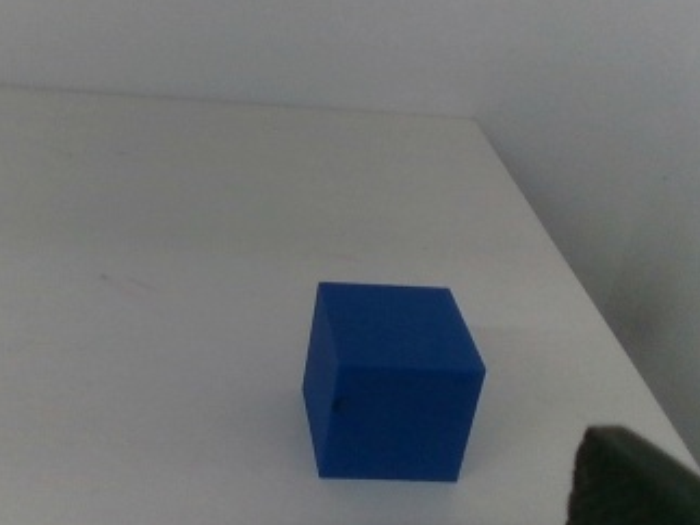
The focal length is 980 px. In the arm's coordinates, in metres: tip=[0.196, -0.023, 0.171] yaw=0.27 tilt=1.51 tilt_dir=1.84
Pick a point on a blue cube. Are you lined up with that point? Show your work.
Blue cube: at (393, 378)
Spot straight below the gripper: below the image
Error right in the image ≈ 0.053 m
Error up in the image ≈ 0.180 m
Image right, in the arm's axes = (cos(yaw), sin(yaw)) = (cos(0.27), sin(0.27)) = (0.964, 0.267)
Image up, in the arm's axes = (-sin(yaw), cos(yaw)) = (-0.267, 0.964)
Move = error right × image right + error up × image up = 0.053 × (0.964, 0.267) + 0.180 × (-0.267, 0.964) = (0.003, 0.188) m
New position = tip + move = (0.196, -0.023) + (0.003, 0.188) = (0.199, 0.165) m
Distance to move = √(0.003² + 0.188²) = 0.188 m
Lined up (within 0.02 m)? 0.188 ≥ 0.02, so no
